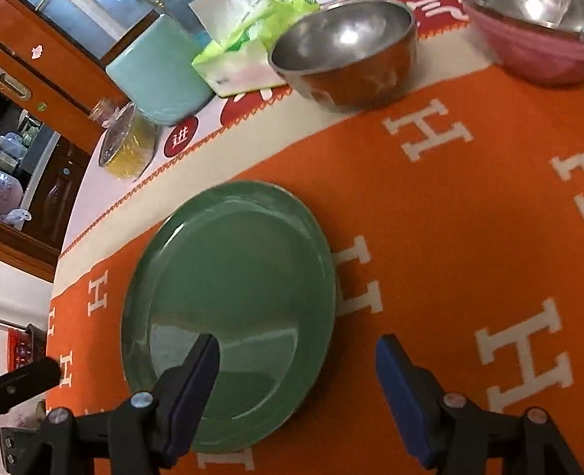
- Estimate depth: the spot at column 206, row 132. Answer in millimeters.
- 304 millimetres
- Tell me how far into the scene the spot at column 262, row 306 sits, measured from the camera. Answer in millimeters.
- 174 millimetres
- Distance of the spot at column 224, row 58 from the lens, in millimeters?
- 257 millimetres
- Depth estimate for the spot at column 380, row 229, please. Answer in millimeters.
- 165 millimetres
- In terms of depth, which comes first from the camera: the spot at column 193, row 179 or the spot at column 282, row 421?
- the spot at column 282, row 421
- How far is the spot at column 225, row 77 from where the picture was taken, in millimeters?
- 282 millimetres
